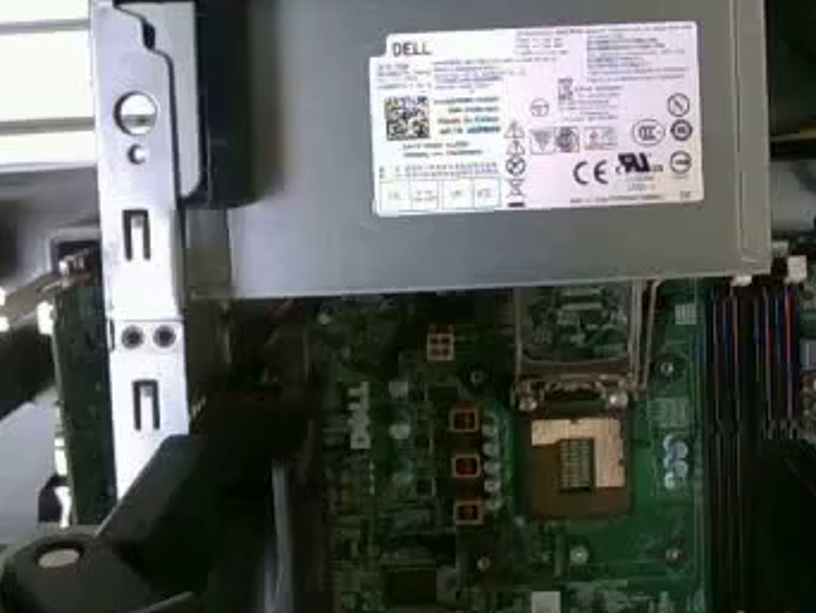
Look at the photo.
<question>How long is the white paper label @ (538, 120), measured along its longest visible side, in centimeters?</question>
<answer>7.8 centimeters</answer>
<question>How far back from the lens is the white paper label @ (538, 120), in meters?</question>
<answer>0.223 meters</answer>
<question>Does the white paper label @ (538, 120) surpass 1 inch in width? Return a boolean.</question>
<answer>True</answer>
